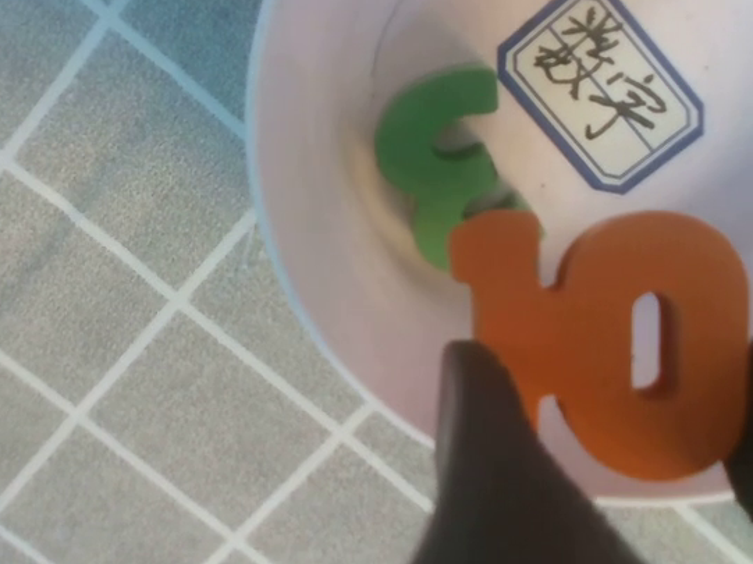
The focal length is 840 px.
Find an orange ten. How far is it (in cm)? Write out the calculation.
Location: (614, 343)
Endpoints: (598, 459), (600, 224)
Span in the image = sqrt((600 - 598)**2 + (459 - 224)**2) = 235 px
Real span ~ 3.2 cm
Distance from the camera = focal length * real span / span in the image = 840 * 3.2 / 235 = 11.4 cm
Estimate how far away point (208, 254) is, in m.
0.18
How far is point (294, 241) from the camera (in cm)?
13.9
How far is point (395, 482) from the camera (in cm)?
19.5
